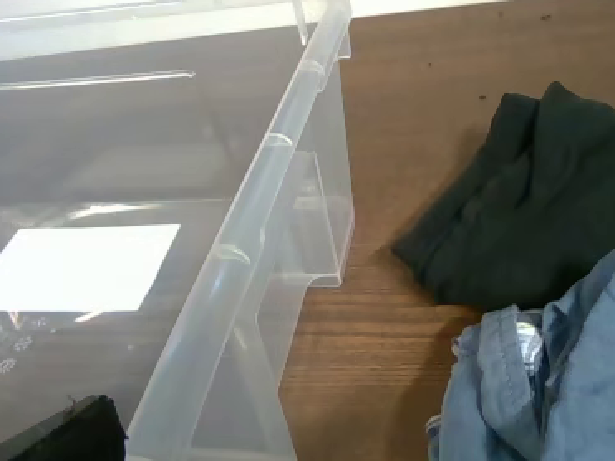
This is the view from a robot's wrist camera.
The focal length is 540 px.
black garment in frame - Yes
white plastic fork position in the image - No white plastic fork in this image
depth reading for the spot at pixel [358, 370] - 26.5 centimeters
the spot at pixel [2, 383] distance from lens - 31.1 centimeters
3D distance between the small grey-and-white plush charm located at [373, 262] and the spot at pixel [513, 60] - No small grey-and-white plush charm in view
